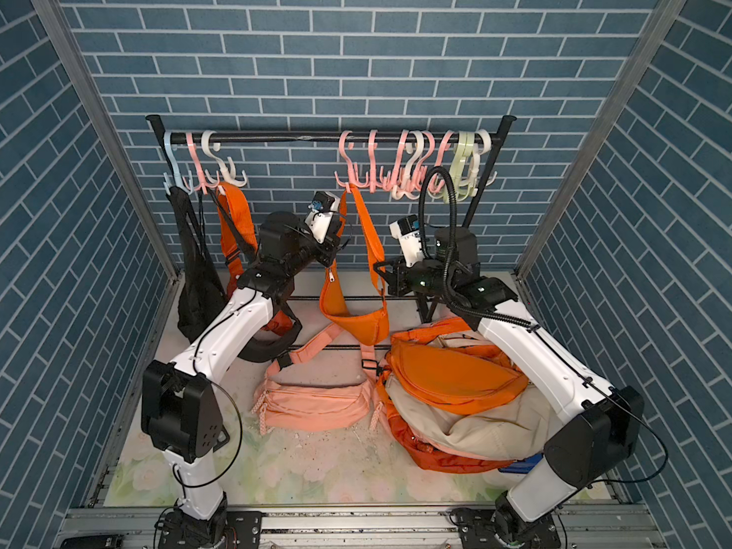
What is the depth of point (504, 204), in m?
1.076
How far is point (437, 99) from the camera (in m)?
0.850
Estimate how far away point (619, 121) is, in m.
0.860
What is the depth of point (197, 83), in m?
0.821
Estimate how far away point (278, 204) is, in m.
1.067
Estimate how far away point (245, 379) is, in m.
0.989
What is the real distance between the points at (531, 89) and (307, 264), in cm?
66.7
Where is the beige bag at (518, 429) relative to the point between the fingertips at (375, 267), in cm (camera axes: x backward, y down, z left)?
9.4, 31.4, -25.7
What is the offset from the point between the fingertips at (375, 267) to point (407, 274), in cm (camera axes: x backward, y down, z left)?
8.7, 2.1, -5.0
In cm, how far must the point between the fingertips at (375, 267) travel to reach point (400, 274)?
10.7
